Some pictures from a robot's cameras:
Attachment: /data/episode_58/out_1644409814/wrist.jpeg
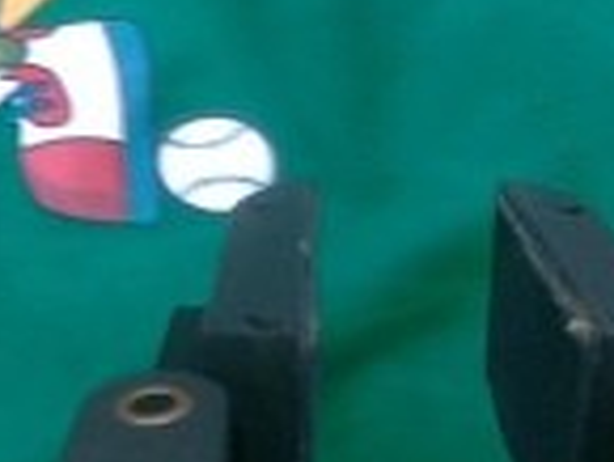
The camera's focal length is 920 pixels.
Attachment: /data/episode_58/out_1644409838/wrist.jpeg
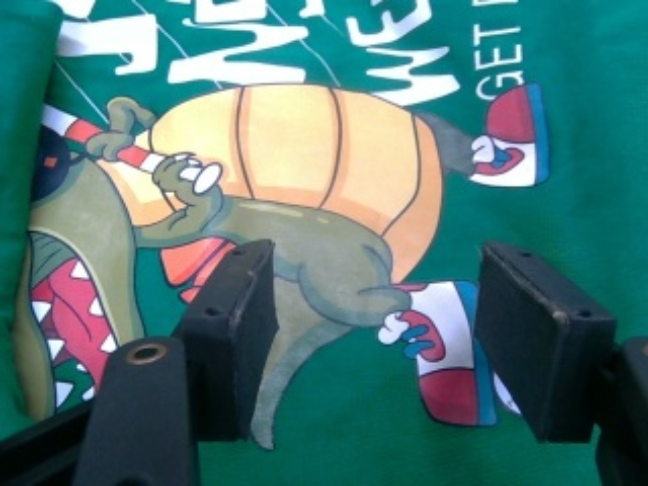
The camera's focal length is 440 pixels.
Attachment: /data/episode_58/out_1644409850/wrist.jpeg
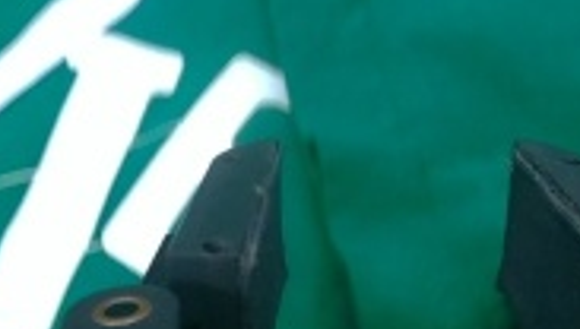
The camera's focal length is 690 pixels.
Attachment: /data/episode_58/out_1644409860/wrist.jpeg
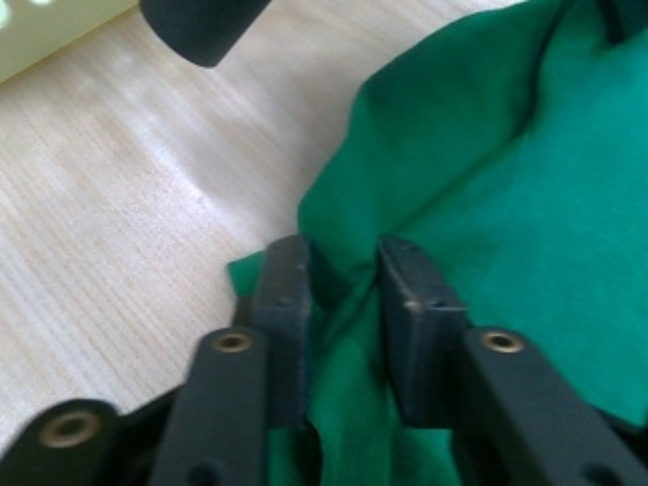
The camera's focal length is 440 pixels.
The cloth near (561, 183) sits 11.6 cm from the camera.
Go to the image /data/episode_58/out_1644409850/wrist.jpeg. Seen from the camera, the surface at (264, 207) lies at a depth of 8.1 cm.
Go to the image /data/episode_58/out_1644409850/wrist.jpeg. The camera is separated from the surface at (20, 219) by 13.7 cm.
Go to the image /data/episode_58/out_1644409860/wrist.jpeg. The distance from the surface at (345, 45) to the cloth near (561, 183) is 8.3 cm.
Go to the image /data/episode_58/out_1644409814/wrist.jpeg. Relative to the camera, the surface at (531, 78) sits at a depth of 16.6 cm.
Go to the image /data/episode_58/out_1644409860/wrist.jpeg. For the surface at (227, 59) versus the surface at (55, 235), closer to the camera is the surface at (55, 235).
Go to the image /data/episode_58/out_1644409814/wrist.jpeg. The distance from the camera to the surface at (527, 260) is 8.9 cm.
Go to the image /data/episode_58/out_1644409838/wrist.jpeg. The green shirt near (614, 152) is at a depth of 13.9 cm.
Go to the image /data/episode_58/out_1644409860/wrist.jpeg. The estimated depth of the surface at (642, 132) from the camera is 12.6 cm.
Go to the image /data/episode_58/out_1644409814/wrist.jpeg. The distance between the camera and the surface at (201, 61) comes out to 15.4 cm.
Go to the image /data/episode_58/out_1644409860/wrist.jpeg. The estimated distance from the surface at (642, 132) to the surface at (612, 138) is 0.9 cm.
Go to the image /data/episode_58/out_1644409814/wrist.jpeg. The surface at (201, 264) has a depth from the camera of 13.9 cm.
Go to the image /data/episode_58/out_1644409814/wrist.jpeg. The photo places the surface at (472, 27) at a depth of 16.8 cm.
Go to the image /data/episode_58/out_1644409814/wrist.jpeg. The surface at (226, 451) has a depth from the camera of 6.5 cm.
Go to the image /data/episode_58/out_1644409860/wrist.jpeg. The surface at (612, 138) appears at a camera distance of 12.4 cm.
